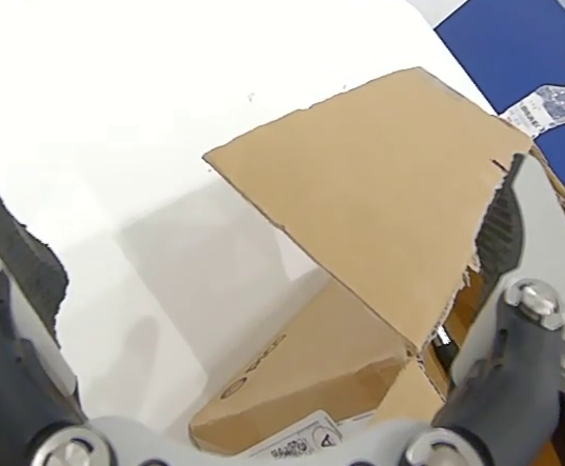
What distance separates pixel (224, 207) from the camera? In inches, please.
15.6 in
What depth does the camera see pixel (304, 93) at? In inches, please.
21.2 in
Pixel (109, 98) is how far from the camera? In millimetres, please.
363 mm
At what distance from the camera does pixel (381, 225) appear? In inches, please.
8.3 in
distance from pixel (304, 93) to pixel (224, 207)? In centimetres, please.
20.7 cm
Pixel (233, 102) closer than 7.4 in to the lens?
no
